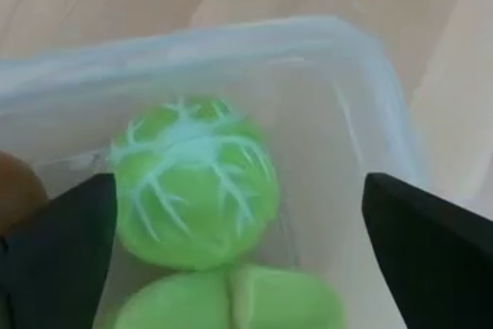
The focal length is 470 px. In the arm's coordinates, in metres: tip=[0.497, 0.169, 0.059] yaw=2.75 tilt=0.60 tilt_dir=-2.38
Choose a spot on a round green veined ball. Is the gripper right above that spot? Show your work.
Round green veined ball: at (195, 184)
Spot straight below the gripper: (227, 200)
Offset right in the image ≈ -0.008 m
Offset up in the image ≈ 0.004 m
Image right, in the arm's axes = (cos(yaw), sin(yaw)) = (cos(2.75), sin(2.75)) = (-0.924, 0.382)
Image up, in the arm's axes = (-sin(yaw), cos(yaw)) = (-0.382, -0.924)
Move = offset right * image right + offset up * image up = -0.008 * (-0.924, 0.382) + 0.004 * (-0.382, -0.924) = (0.006, -0.007) m
Goal = tip + move = (0.497, 0.169) + (0.006, -0.007) = (0.503, 0.162) m
Length of the move = sqrt(0.006^2 + (-0.007)^2) = 0.009 m
Lined up (within 0.02 m)? 0.009 < 0.02, so yes
